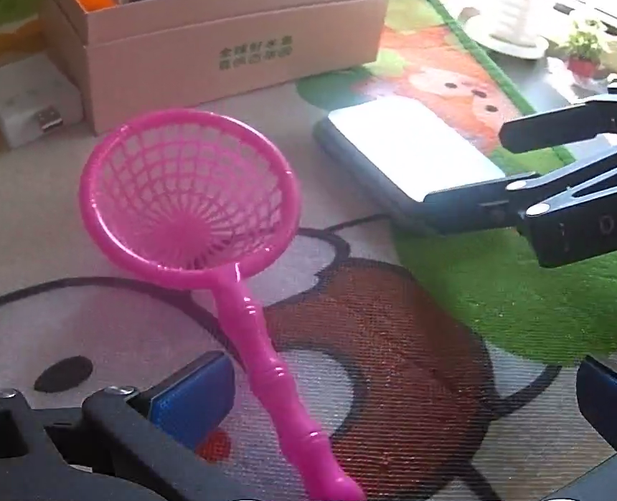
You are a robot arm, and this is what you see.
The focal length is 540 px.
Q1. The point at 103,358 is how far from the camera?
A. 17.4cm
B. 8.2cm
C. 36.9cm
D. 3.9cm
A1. A.

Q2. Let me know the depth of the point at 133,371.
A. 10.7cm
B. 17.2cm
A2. B.

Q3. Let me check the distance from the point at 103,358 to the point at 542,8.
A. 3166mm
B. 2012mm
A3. B.

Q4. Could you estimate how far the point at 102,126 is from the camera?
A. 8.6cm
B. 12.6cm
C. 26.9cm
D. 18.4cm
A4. C.

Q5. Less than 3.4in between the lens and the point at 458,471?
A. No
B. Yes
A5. A.

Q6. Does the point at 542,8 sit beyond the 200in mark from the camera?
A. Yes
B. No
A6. B.

